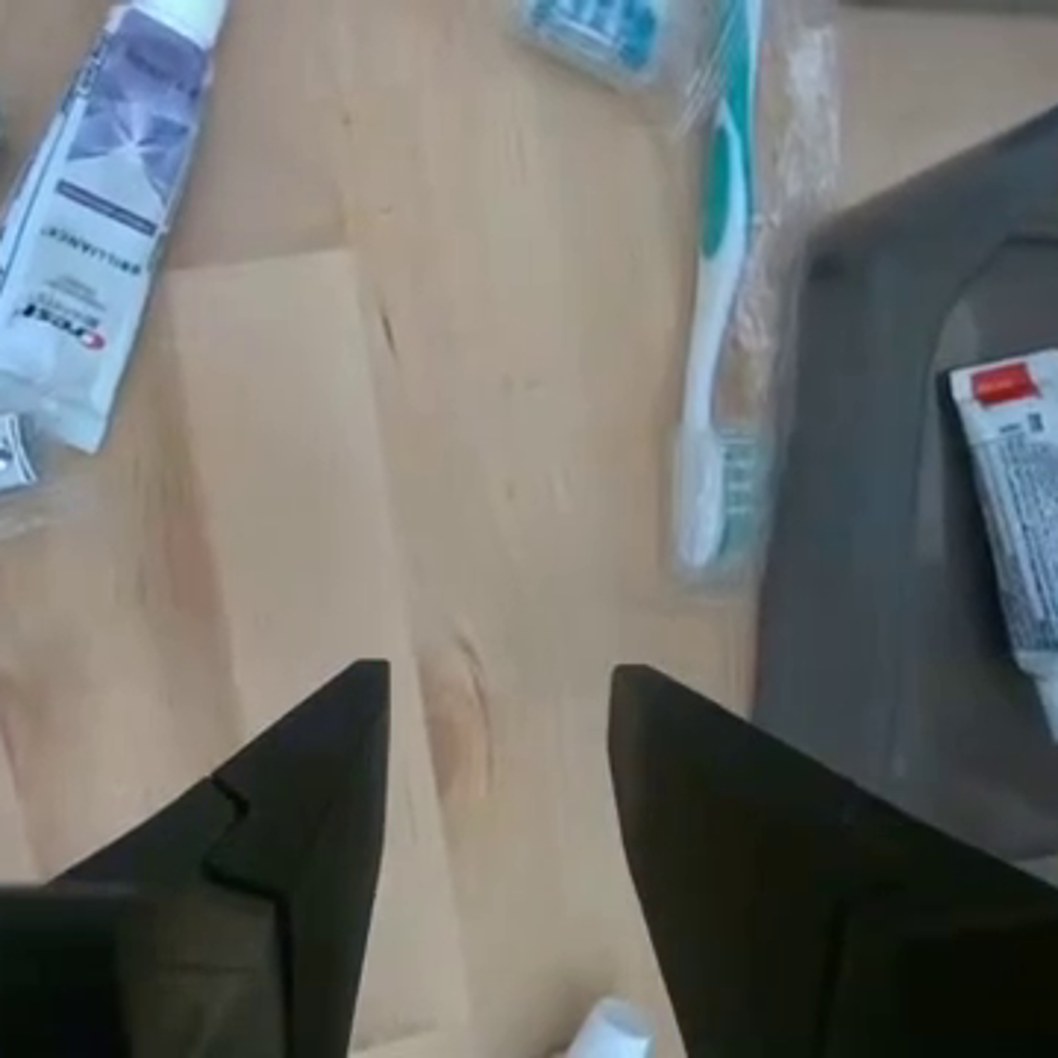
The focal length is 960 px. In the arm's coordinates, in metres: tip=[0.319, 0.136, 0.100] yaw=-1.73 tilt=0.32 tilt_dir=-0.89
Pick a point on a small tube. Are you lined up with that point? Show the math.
Small tube: pixel (1009, 395)
Going straight down, the gripper lands at: (370, 559)
Offset right in the picture ≈ 0.165 m
Offset up in the picture ≈ 0.039 m
Picture right, in the arm's axes = (cos(yaw), sin(yaw)) = (cos(-1.73), sin(-1.73)) = (-0.159, -0.987)
Picture up, in the arm's axes = (-sin(yaw), cos(yaw)) = (0.987, -0.159)
Move = offset right · picture right + offset up · picture up = 0.165 · (-0.159, -0.987) + 0.039 · (0.987, -0.159) = (0.012, -0.169) m
Target = tip + move = (0.319, 0.136) + (0.012, -0.169) = (0.331, -0.033) m
Distance to move = √(0.012² + (-0.169)²) = 0.169 m
Lined up (within 0.02 m)? 0.169 ≥ 0.02, so no
